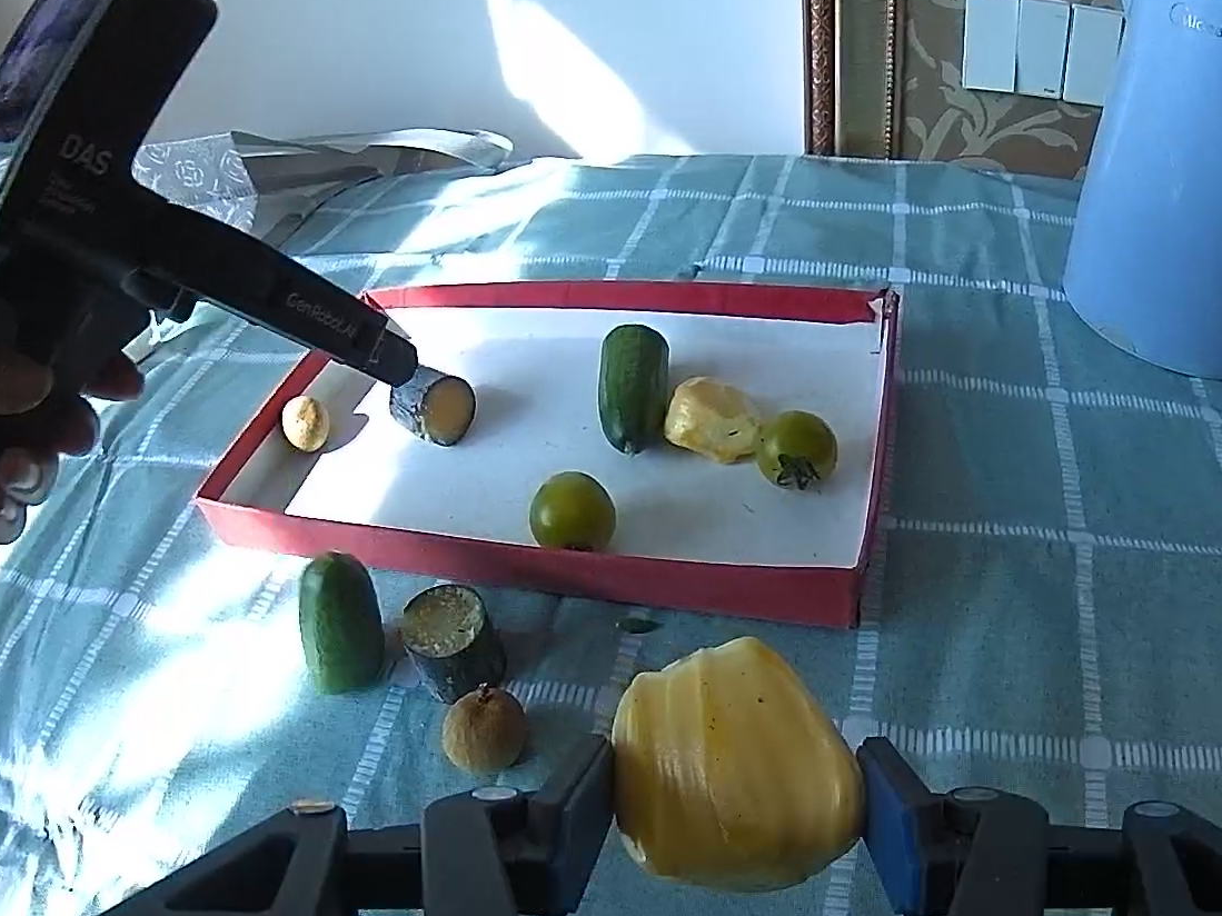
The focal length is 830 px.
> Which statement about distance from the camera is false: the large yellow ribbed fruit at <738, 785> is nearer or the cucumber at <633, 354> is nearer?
the cucumber is nearer
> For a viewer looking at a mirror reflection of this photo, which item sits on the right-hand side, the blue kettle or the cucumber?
the cucumber
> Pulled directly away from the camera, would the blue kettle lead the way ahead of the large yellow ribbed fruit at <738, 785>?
yes
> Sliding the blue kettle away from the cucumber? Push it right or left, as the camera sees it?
right
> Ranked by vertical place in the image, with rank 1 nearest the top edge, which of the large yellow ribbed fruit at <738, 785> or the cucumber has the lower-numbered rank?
the cucumber
